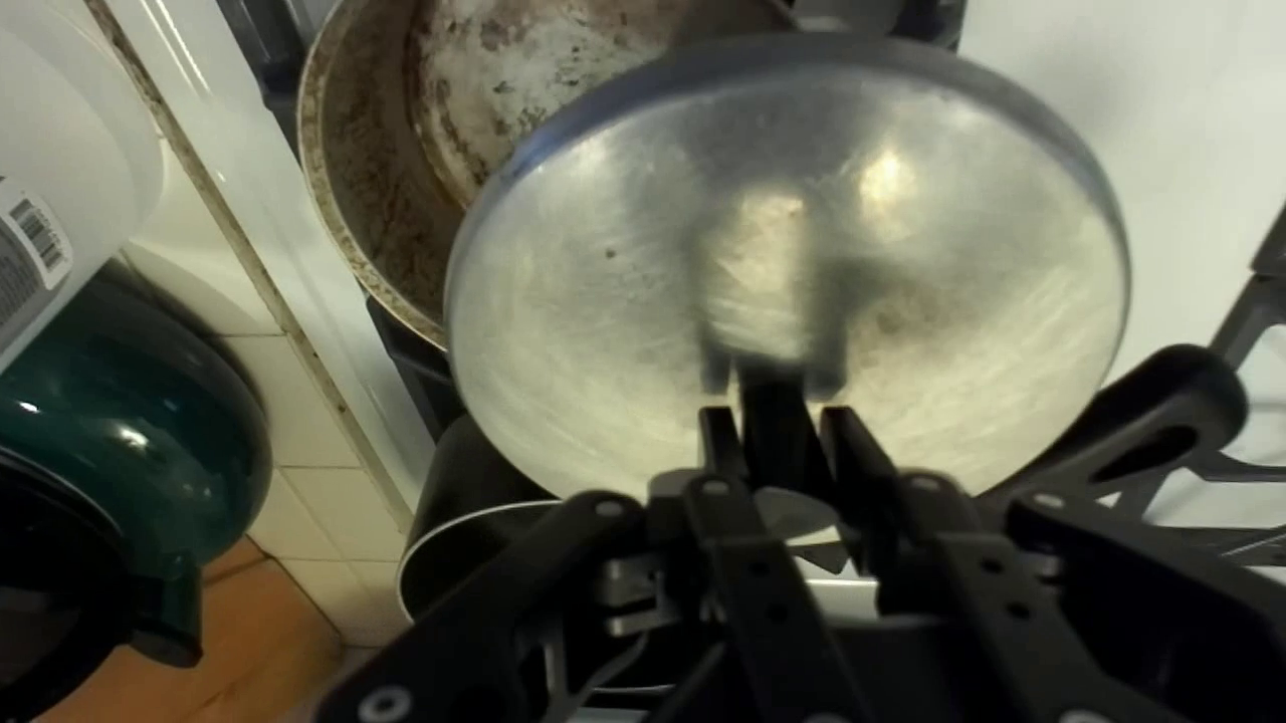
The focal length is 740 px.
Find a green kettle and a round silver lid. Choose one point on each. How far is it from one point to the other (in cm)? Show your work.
Green kettle: pixel (136, 455), depth ≈ 34.7 cm
Round silver lid: pixel (810, 207), depth ≈ 13.4 cm
Offset in the image plane ≈ 27.9 cm
Depth offset = 34.7 - 13.4 = 21.3 cm
Total distance = √(offset in the image plane² + depth offset²) = √(27.9² + 21.3²) = 35.1 cm
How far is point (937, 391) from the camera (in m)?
0.166
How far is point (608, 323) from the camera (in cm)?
15.7
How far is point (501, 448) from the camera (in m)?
0.191
